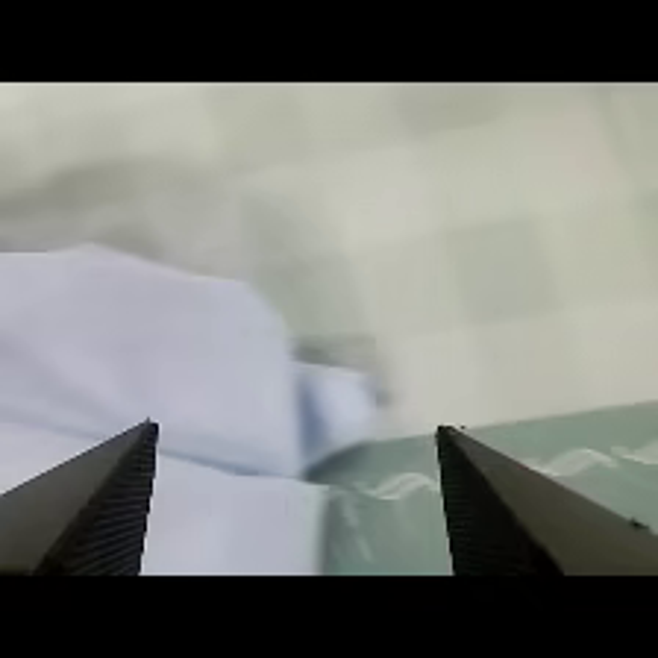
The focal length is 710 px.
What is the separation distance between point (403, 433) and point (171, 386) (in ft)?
0.327

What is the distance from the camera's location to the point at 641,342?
0.279m

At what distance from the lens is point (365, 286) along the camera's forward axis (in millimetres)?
292

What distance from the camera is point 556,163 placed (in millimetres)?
285

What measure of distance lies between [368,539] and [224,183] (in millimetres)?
161

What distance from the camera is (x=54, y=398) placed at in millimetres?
307

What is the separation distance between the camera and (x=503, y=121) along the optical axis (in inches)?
11.31

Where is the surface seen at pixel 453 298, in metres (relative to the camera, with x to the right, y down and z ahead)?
(0.060, -0.017, 0.288)

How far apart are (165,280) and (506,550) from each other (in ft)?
0.775

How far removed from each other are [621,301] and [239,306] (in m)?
0.154

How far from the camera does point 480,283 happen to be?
28.7 cm

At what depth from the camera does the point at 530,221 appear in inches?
11.24

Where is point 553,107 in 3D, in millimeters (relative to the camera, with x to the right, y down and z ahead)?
(100, -94, 285)

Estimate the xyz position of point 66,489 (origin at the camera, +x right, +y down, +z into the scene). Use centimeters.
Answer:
(-3.1, 1.9, 9.2)

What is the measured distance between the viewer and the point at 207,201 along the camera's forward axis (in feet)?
0.990

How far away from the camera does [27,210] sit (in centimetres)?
31.2

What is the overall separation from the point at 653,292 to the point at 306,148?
151 millimetres

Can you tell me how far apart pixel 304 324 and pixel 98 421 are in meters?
0.099
